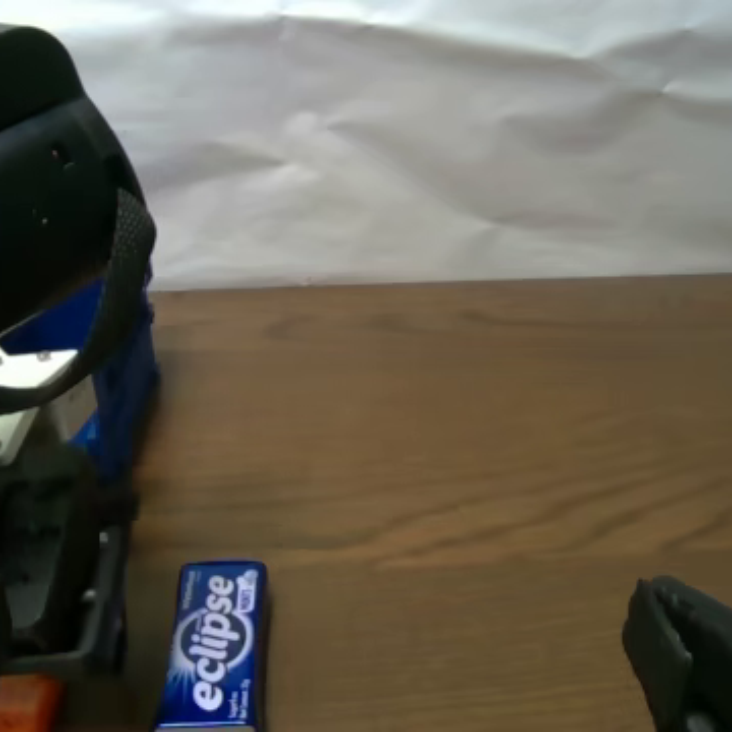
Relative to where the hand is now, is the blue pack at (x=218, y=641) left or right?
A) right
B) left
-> B
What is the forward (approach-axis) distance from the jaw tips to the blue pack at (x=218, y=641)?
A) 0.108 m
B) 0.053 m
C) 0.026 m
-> A
